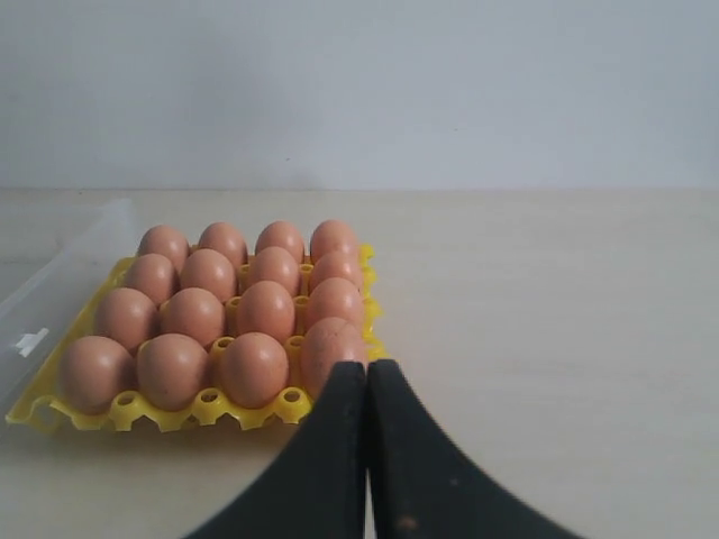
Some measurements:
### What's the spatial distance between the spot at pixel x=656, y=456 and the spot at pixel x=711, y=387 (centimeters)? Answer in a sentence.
distance from the spot at pixel x=656, y=456 to the spot at pixel x=711, y=387 is roughly 9.0 cm

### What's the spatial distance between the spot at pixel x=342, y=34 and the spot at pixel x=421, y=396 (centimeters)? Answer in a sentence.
distance from the spot at pixel x=342, y=34 to the spot at pixel x=421, y=396 is roughly 41.4 cm

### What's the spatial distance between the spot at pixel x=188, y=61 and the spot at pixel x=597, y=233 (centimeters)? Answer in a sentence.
distance from the spot at pixel x=188, y=61 to the spot at pixel x=597, y=233 is roughly 49.8 cm

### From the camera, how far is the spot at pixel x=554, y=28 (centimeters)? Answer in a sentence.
From the viewpoint of this photo, the spot at pixel x=554, y=28 is 60.0 cm away.

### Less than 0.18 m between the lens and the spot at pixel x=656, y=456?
nope

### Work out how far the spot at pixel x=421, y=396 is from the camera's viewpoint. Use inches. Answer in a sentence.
The spot at pixel x=421, y=396 sits 15.4 in from the camera.

